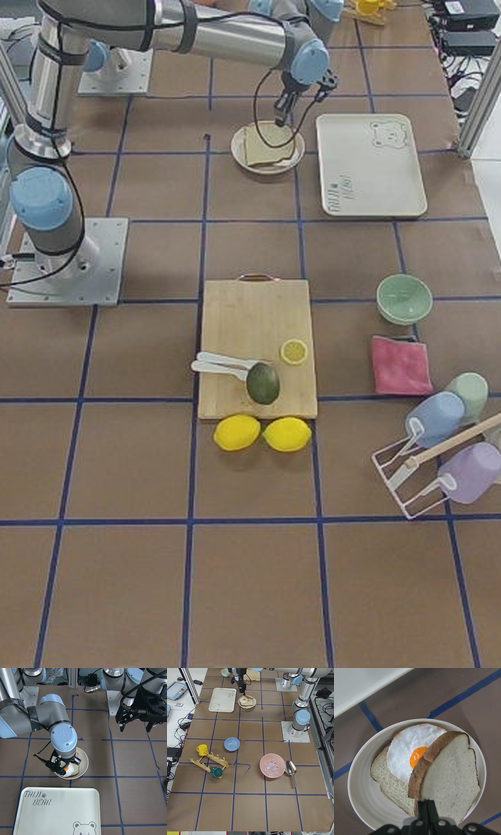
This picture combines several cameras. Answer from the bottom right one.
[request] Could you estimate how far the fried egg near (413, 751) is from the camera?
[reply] about 8.2 inches
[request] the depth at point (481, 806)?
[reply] about 11.6 inches
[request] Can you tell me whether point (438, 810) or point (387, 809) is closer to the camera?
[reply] point (438, 810)
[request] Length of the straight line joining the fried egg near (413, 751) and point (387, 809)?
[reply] about 4.4 inches
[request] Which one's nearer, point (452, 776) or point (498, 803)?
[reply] point (452, 776)
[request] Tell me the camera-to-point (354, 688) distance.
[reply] about 7.6 inches
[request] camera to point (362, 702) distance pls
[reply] about 8.0 inches
